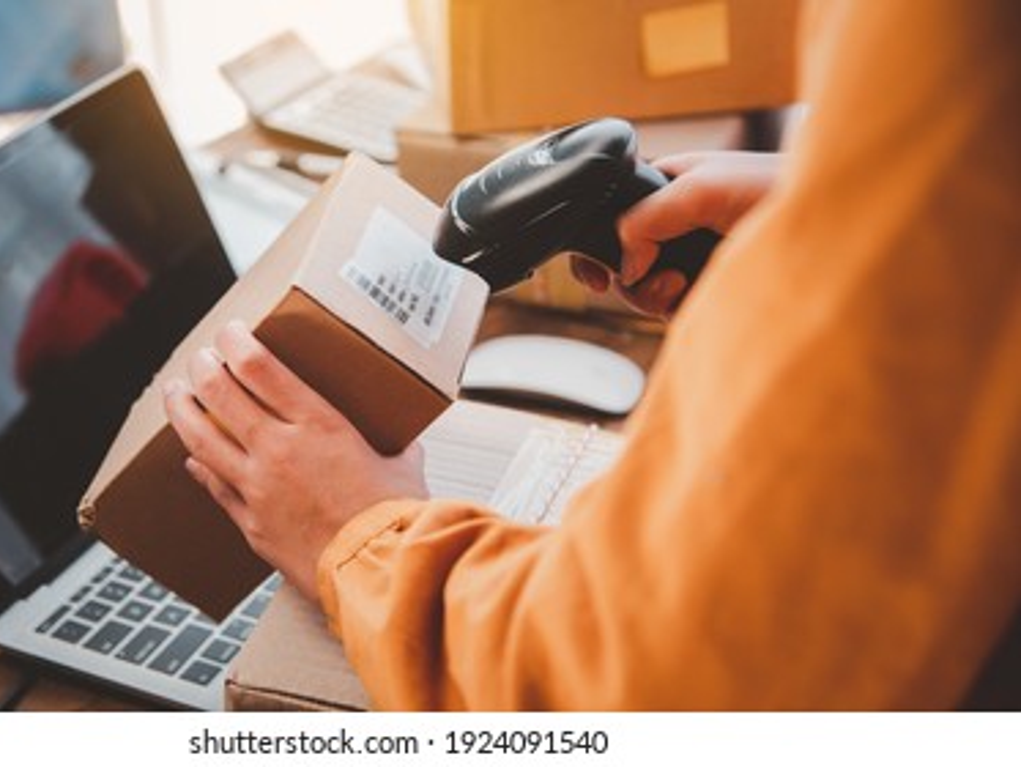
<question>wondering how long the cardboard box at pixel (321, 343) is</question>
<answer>~21.2 cm</answer>
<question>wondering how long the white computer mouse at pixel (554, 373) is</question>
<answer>~10.7 cm</answer>
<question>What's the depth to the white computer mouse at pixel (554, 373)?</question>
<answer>~108.9 cm</answer>
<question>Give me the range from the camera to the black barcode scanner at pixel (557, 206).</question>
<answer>~84.9 cm</answer>
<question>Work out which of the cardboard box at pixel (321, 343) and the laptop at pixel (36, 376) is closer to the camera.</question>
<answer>The cardboard box</answer>
